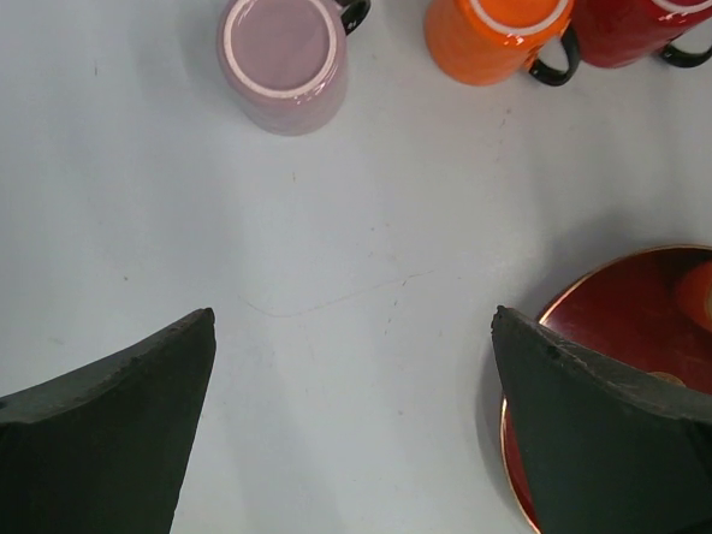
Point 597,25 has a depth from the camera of 346 mm.
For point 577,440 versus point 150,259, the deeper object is point 150,259.
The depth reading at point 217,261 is 384 mm.
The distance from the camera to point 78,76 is 366 mm.
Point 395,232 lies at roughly 389 mm from the camera.
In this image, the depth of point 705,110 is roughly 391 mm.
